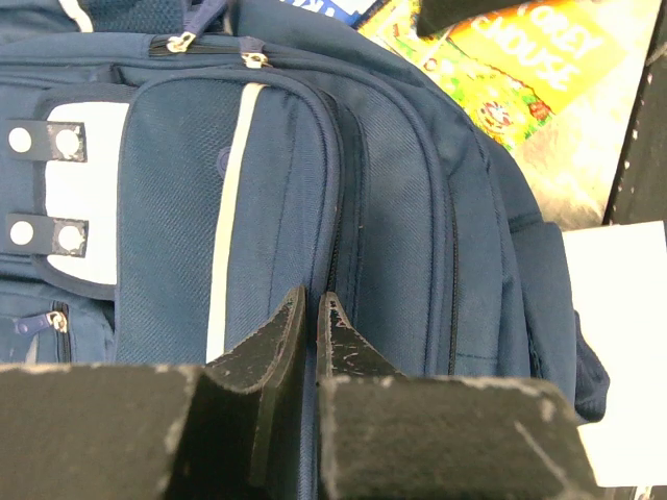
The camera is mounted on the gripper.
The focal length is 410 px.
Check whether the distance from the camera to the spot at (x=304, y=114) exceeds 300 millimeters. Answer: No
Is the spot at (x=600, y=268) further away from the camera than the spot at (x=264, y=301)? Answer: Yes
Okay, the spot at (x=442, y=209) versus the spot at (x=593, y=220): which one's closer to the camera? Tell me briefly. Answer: I'd say the spot at (x=442, y=209).
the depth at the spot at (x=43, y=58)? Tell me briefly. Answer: That's 228 millimeters.
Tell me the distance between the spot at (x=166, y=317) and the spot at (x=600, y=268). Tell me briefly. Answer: Best guess: 245 millimeters.
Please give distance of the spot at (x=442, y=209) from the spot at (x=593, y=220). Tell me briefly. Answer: About 170 millimeters.
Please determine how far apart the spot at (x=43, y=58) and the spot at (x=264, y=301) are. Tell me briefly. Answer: Somewhere around 194 millimeters.
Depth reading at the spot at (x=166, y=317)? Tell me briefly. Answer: Maybe 188 millimeters.
